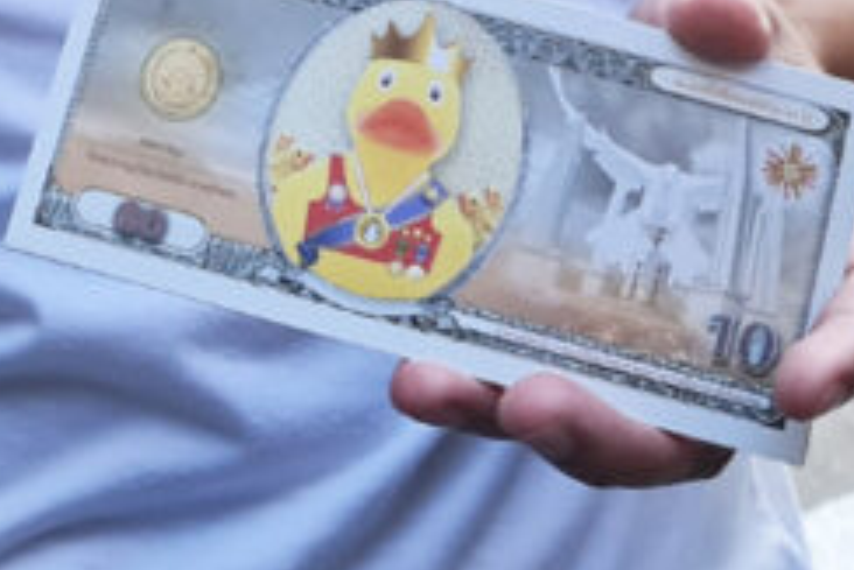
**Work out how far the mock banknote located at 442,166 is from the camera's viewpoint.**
About 0.736 m from the camera.

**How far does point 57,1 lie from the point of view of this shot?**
I'd say 0.718 m.

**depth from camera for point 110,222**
It's roughly 0.698 m from the lens.

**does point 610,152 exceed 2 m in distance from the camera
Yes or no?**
no

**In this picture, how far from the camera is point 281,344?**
I'd say 0.719 m.

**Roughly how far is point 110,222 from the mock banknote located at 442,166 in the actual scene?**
Roughly 0.079 m in a straight line.

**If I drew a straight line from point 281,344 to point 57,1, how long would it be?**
I get 0.084 m.

